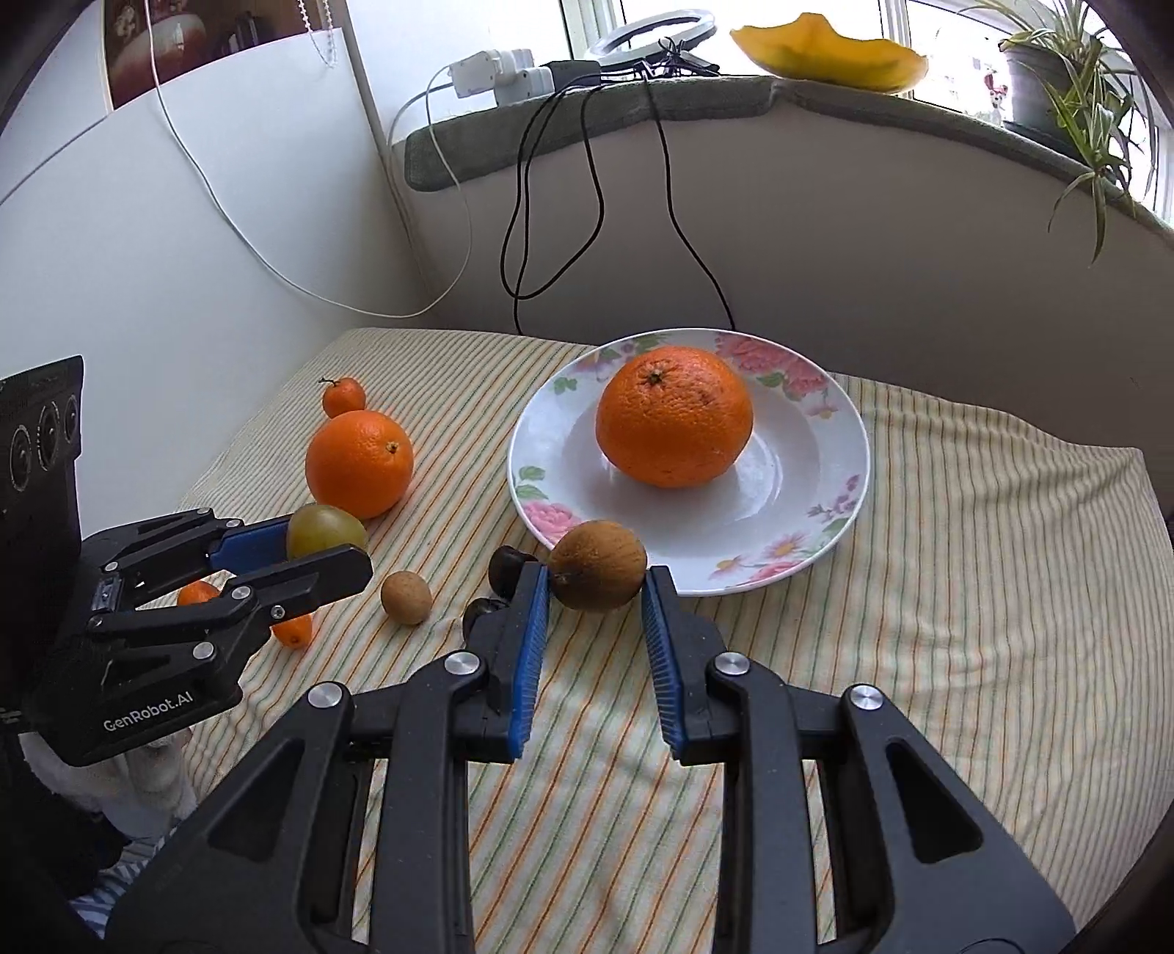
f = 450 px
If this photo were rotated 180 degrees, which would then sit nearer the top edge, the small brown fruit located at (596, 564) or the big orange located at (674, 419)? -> the small brown fruit
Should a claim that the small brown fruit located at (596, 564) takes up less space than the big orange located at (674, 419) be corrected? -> no
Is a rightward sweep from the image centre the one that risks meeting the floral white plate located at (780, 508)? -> yes
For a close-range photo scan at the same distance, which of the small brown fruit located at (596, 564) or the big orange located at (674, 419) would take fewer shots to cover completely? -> the small brown fruit
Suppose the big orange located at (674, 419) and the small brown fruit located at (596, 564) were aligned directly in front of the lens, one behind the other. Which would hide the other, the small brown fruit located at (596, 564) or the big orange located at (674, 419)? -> the small brown fruit
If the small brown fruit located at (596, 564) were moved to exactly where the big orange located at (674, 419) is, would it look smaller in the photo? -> yes
